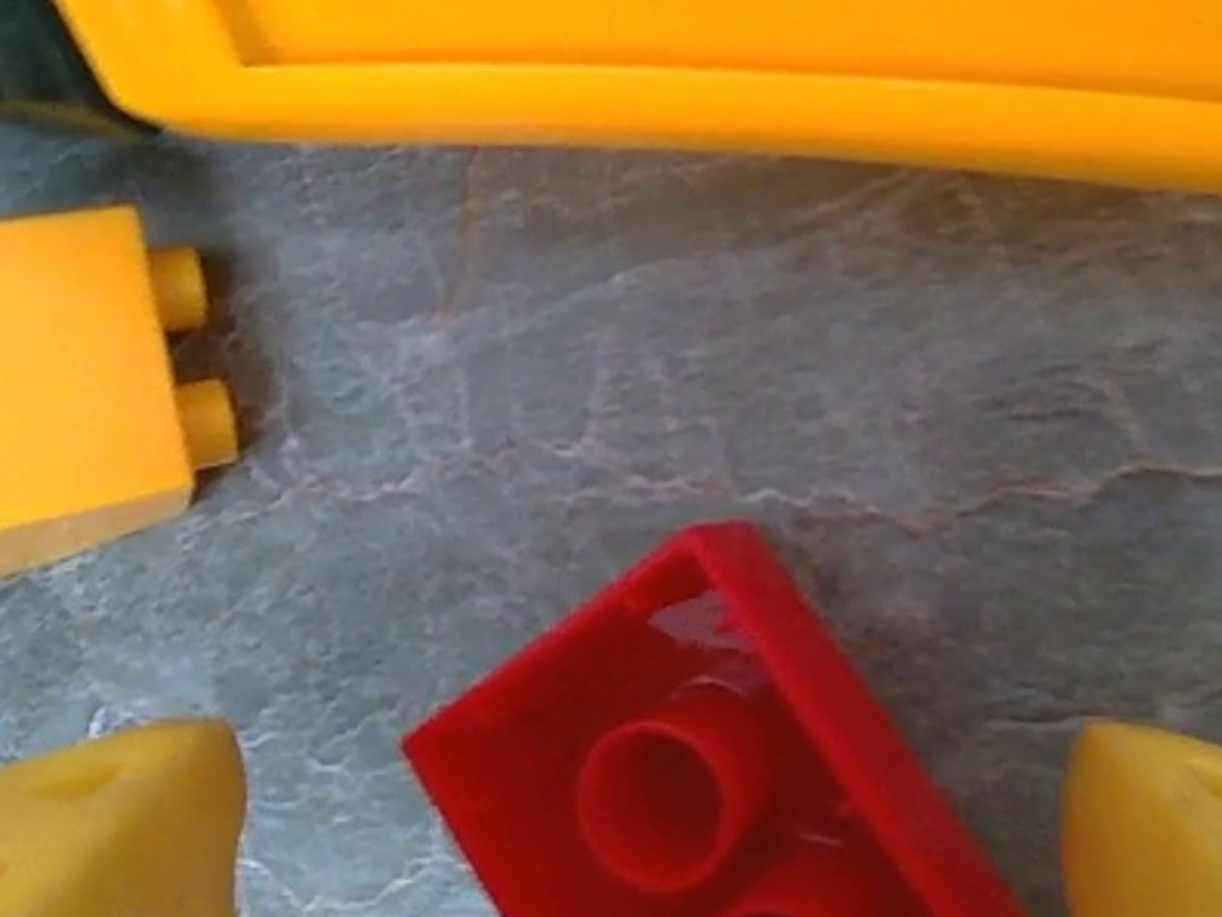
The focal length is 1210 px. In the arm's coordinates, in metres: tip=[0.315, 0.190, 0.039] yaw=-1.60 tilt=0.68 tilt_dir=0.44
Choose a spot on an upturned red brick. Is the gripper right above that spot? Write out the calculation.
Upturned red brick: at (732, 835)
Going straight down, the gripper lands at: (668, 775)
Gap right in the image ≈ 0.006 m
Gap up in the image ≈ -0.004 m
Image right, in the arm's axes = (cos(yaw), sin(yaw)) = (cos(-1.60), sin(-1.60)) = (-0.029, -1.000)
Image up, in the arm's axes = (-sin(yaw), cos(yaw)) = (1.000, -0.029)
Move = gap right × image right + gap up × image up = 0.006 × (-0.029, -1.000) + (-0.004) × (1.000, -0.029) = (-0.004, -0.006) m
Target = tip + move = (0.315, 0.190) + (-0.004, -0.006) = (0.311, 0.184) m
Distance to move = √((-0.004)² + (-0.006)²) = 0.007 m
Lined up (within 0.02 m)? 0.007 < 0.02, so yes
